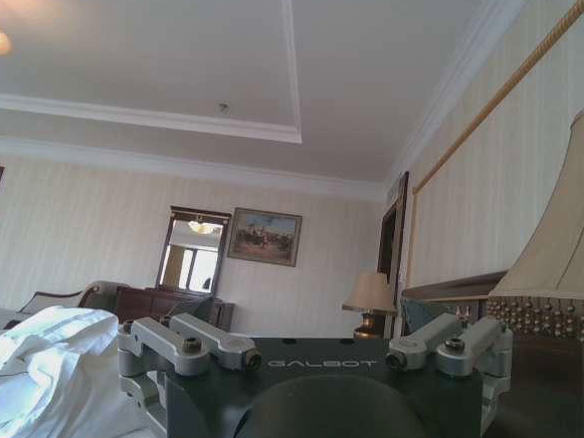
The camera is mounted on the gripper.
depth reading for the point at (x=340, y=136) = 3.47 metres
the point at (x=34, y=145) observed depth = 4.90 metres
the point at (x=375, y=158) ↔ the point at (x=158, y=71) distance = 2.10 metres
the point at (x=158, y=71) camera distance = 3.07 metres
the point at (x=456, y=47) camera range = 2.15 metres
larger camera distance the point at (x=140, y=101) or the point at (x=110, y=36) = the point at (x=140, y=101)
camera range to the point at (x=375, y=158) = 3.85 metres
